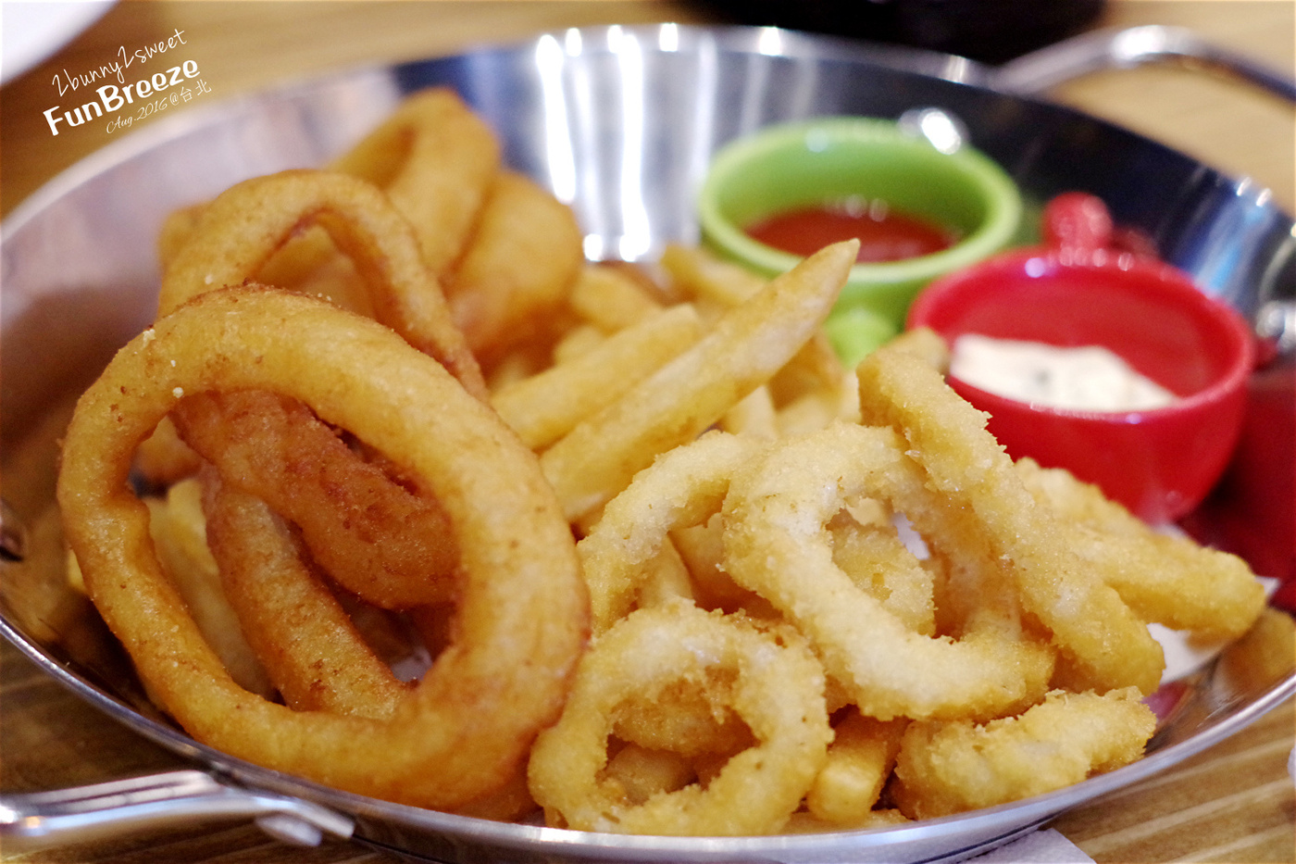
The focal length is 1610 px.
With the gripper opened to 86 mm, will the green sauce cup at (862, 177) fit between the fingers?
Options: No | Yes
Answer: Yes
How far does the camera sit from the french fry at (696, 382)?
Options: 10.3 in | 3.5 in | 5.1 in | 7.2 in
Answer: 10.3 in
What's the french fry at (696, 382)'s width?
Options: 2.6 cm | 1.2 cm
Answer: 1.2 cm
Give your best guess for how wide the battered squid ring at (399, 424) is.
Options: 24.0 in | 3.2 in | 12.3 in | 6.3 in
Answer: 3.2 in
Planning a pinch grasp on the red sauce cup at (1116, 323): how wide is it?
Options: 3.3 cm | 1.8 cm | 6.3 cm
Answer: 6.3 cm
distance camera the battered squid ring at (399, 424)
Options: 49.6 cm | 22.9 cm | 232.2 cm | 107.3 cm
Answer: 22.9 cm
